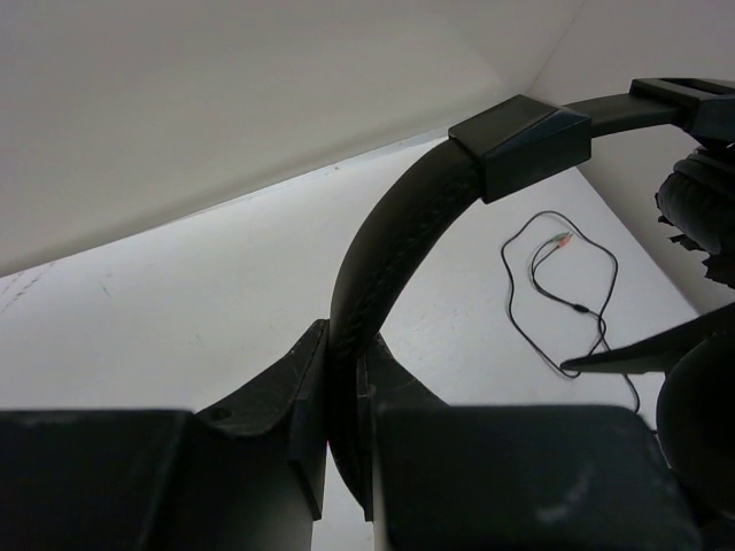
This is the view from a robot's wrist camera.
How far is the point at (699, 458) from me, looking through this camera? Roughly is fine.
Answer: approx. 15 cm
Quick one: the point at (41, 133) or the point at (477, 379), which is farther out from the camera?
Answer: the point at (477, 379)
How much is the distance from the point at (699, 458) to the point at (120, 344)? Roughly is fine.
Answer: approx. 57 cm
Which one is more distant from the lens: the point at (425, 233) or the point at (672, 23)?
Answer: the point at (672, 23)
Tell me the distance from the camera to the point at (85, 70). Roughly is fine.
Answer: approx. 40 cm
